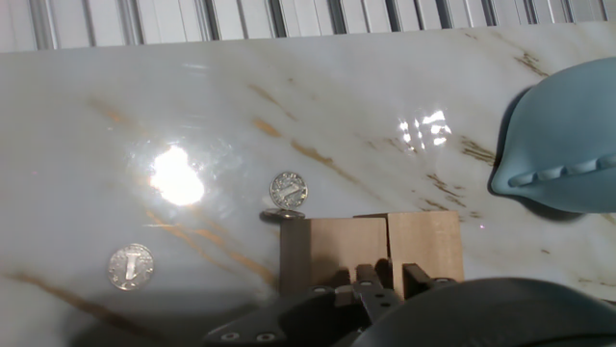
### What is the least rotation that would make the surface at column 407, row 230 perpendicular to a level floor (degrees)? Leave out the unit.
89

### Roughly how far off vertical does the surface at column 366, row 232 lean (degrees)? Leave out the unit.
88

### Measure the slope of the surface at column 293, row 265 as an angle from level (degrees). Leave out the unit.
87

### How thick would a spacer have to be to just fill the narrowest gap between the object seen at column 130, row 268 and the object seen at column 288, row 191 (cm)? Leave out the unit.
8

